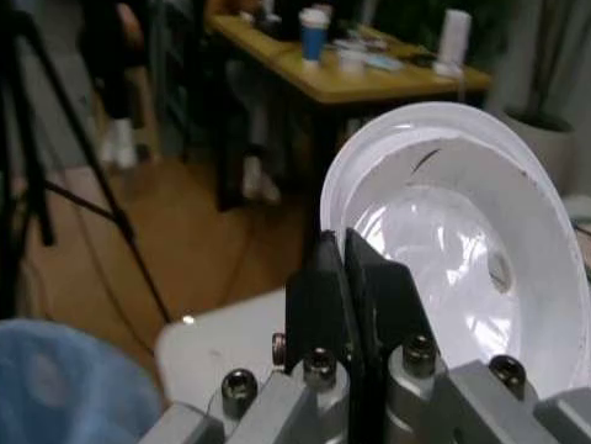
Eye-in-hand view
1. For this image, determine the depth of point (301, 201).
7.7 ft
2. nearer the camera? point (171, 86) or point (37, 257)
point (37, 257)
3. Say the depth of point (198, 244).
6.4 ft
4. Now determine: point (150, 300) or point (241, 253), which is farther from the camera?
point (241, 253)
